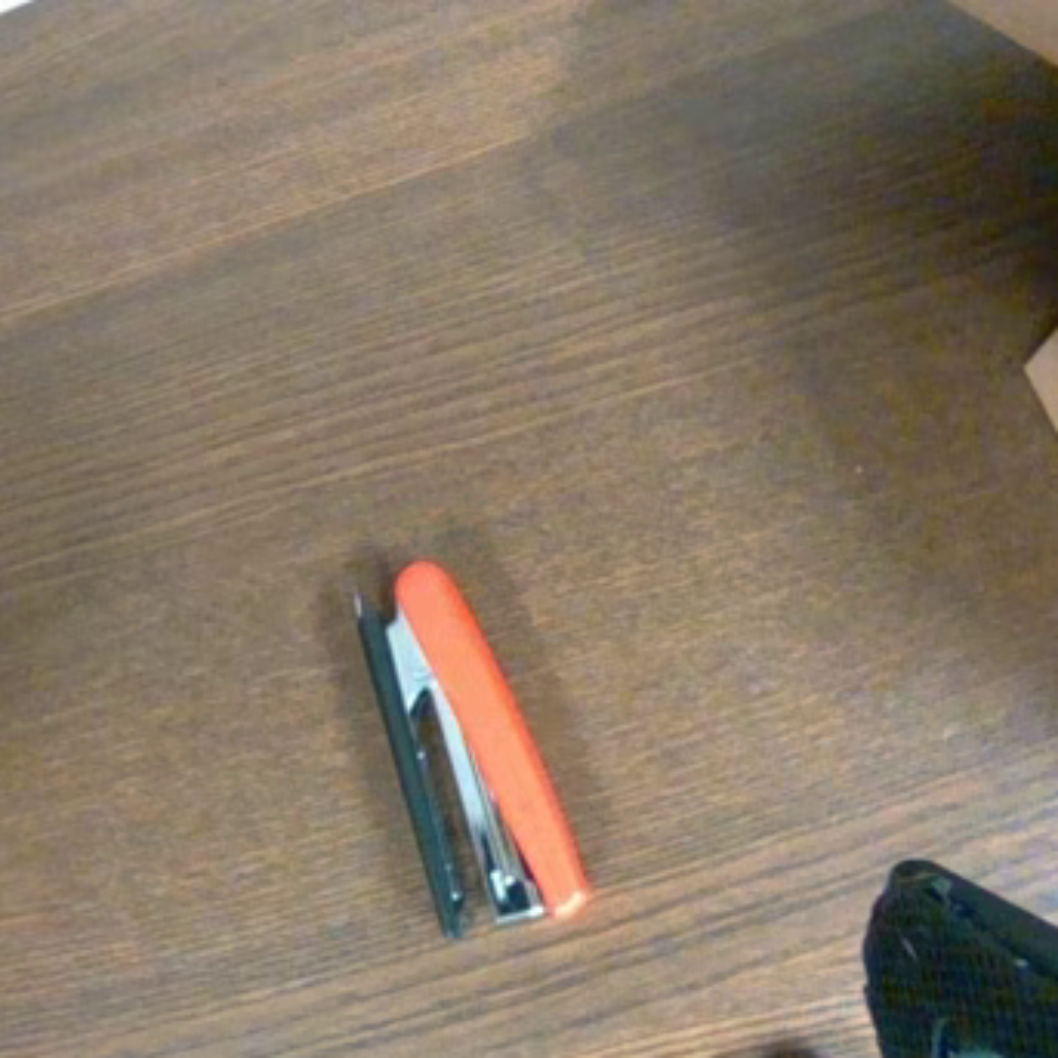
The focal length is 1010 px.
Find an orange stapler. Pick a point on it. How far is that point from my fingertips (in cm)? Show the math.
Where the fingertips would meet: pixel (380, 913), depth ≈ 9.5 cm
Orange stapler: pixel (433, 664), depth ≈ 27.8 cm
Ahead = object depth - fingertip depth = 27.8 - 9.5 = 18.3 cm
Right of the fingertips ≈ 1.3 cm
Down from the fingertips ≈ -0.4 cm
Distance = sqrt(ahead^2 + right^2 + down^2) = sqrt(18.3^2 + 1.3^2 + (-0.4)^2) = 18.4 cm
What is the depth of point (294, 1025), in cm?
28.4
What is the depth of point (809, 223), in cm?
31.3
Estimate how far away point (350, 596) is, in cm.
31.4
